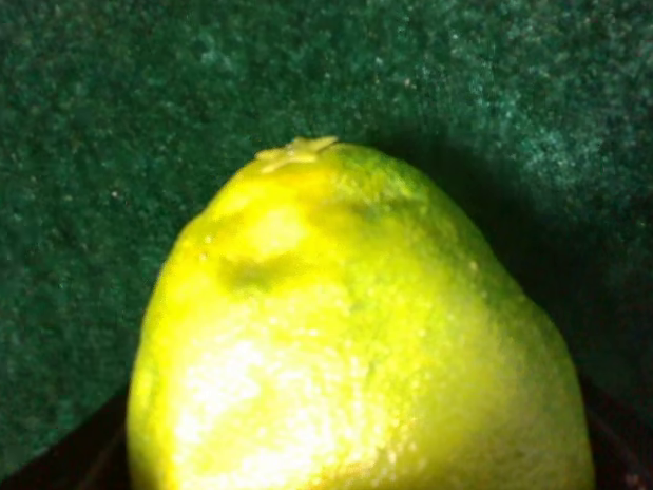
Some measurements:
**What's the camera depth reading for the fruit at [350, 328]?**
7.3 centimetres

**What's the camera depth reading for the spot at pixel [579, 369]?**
13.1 centimetres

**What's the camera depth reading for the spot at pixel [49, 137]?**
12.2 centimetres

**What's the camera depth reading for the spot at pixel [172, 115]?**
12.0 centimetres

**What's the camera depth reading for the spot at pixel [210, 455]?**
7.1 centimetres

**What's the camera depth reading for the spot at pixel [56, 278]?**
12.8 centimetres

